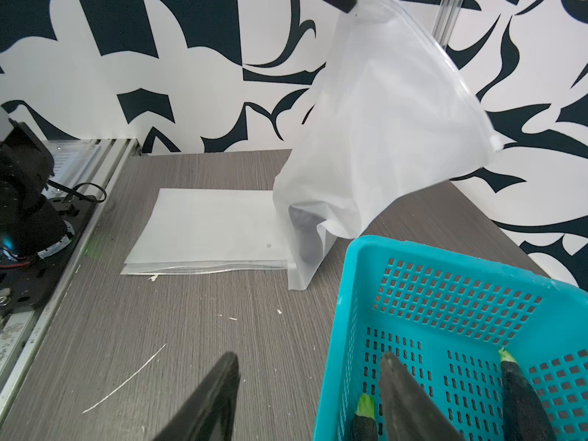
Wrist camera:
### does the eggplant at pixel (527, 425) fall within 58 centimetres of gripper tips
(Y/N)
Y

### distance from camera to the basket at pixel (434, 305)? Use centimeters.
The camera is 29.8 centimetres from the basket.

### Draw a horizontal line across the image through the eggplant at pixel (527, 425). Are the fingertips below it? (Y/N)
N.

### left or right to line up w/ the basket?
The answer is right.

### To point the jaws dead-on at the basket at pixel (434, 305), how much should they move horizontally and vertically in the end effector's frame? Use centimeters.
To line the gripper up with the basket at pixel (434, 305) in its own frame, it should move 14.0 centimetres to the right and 12.9 centimetres down.

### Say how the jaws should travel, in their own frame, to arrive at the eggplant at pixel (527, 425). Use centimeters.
Go 19.4 centimetres to the right, 17.0 centimetres down and 6.5 centimetres forward.

